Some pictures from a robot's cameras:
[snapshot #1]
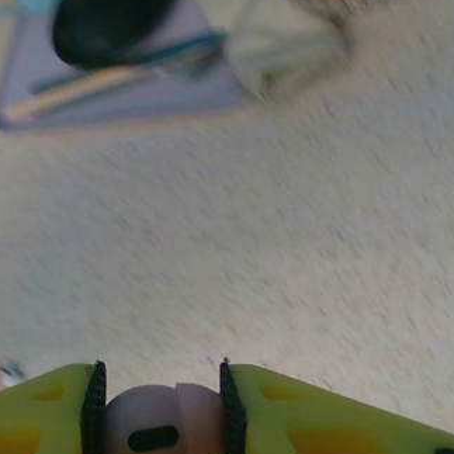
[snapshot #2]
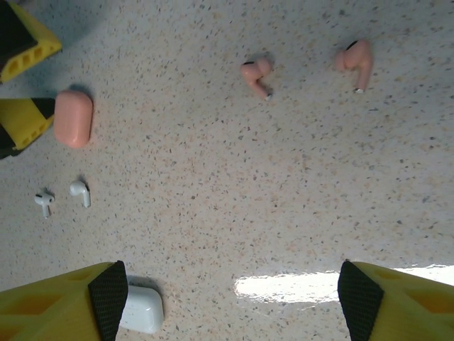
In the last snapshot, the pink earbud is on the right.
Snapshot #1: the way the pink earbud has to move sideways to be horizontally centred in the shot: right.
